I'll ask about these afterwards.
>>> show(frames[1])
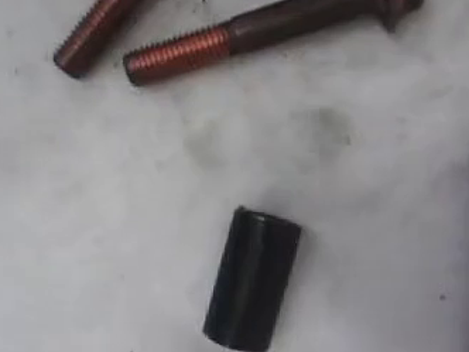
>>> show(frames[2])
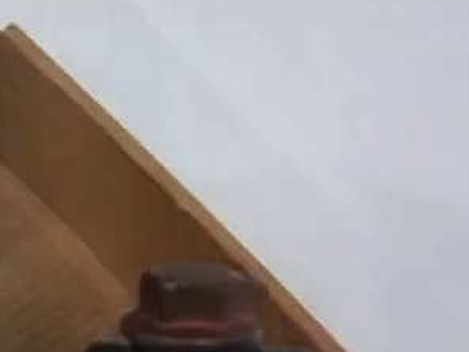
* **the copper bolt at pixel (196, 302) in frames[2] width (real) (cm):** 1.9
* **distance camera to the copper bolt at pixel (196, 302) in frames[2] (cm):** 10.7
